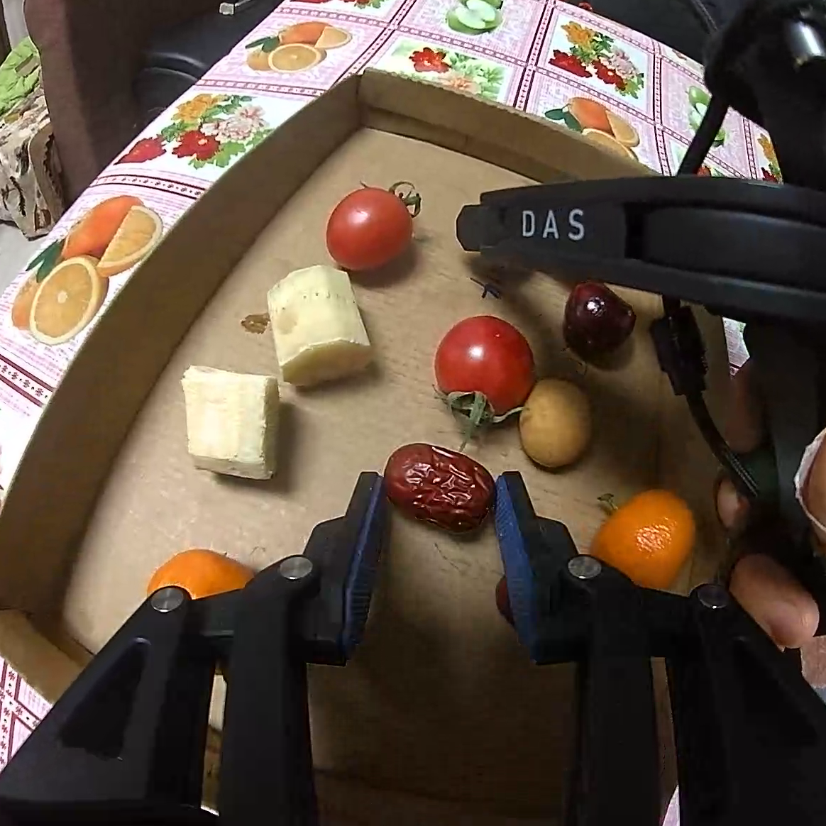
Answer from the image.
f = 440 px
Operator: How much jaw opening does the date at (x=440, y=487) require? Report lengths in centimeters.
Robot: 2.2 cm
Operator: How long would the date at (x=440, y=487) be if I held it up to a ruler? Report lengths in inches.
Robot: 1.2 in
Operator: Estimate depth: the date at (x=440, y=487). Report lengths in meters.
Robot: 0.115 m
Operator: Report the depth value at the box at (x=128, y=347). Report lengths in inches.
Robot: 4.7 in
